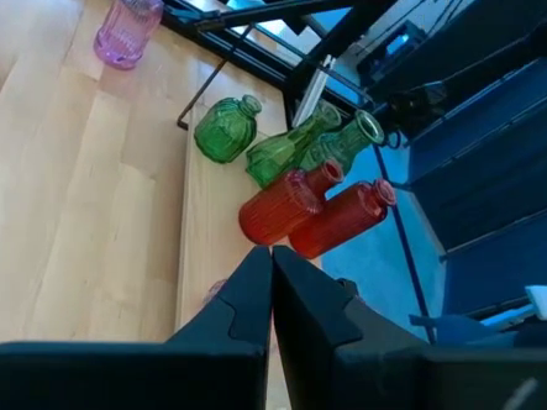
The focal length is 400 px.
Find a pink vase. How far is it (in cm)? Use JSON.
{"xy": [132, 21], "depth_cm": 50.5}
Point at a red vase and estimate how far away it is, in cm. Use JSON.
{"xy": [357, 208], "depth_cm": 43.5}
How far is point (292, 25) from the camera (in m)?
0.76
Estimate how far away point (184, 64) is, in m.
0.64
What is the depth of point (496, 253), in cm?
224.0
